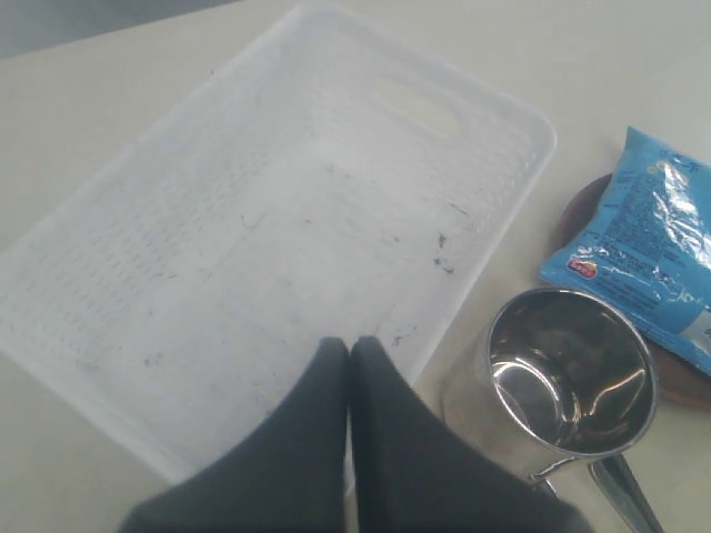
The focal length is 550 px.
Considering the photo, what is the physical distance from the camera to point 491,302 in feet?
1.038

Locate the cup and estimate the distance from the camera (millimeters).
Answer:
(567, 373), 262 millimeters

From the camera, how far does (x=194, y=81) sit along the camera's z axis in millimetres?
366

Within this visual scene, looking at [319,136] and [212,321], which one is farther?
[319,136]

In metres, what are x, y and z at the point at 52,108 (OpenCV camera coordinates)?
(-0.186, -0.083, 0.343)

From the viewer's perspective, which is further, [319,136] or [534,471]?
[319,136]

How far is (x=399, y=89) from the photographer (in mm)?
295

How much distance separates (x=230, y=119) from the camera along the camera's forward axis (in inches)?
10.76

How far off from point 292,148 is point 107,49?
0.489 feet

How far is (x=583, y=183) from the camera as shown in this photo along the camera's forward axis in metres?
0.362

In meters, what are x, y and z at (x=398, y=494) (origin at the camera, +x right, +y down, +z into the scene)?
(0.005, 0.027, 0.059)

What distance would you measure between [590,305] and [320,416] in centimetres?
17.9

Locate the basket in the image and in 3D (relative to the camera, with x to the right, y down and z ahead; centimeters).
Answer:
(522, 122), at (8.1, -5.7, 26.4)

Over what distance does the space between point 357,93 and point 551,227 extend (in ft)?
0.481

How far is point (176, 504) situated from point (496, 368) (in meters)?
0.236

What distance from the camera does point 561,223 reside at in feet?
1.091

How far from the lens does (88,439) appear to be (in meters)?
0.259

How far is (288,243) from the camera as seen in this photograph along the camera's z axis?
311 mm

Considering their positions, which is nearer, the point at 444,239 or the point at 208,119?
the point at 208,119
